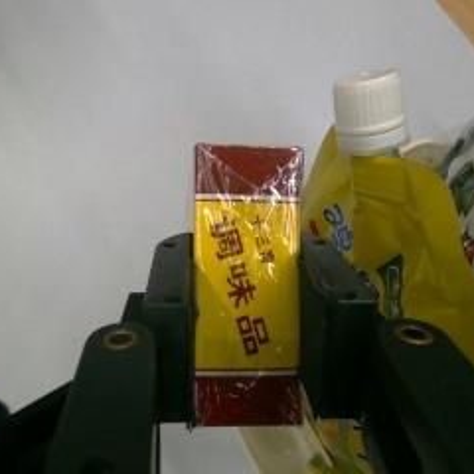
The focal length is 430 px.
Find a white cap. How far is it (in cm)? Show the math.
Pixel: (370, 125)
Edge pixels: (363, 74), (375, 152)
Span in pixels = √((375 - 363)² + (152 - 74)²) = 79 px
Physical span ≈ 2.2 cm
Distance = focal length × physical span / span in pixels = 430 × 2.2 / 79 = 12.0 cm
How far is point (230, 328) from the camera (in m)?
0.093
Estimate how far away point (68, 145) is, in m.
0.334
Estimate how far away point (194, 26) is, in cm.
36.9
